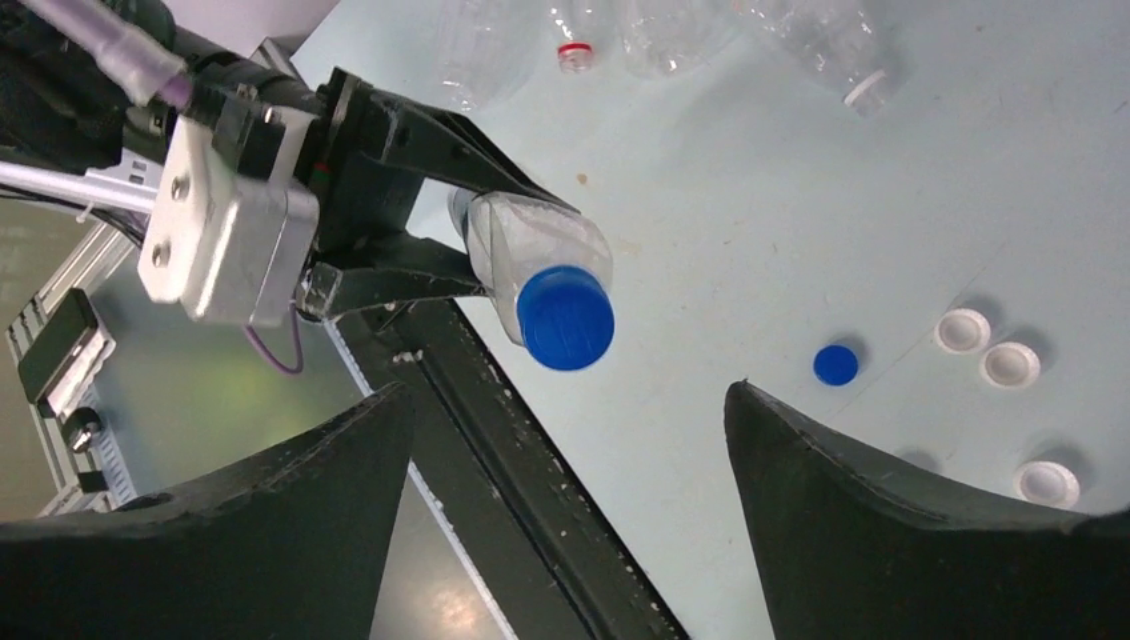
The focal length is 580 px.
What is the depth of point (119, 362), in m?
0.721
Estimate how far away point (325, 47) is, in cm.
65.7
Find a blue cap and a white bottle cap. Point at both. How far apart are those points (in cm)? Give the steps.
Blue cap: at (566, 320), depth ≈ 17.6 cm
White bottle cap: at (1010, 363), depth ≈ 38.0 cm
Difference in the image plane ≈ 29.7 cm
Depth difference = 38.0 − 17.6 = 20.4 cm
Distance = √(difference in the image plane² + depth difference²) = √(29.7² + 20.4²) = 36.0 cm
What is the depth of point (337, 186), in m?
0.200
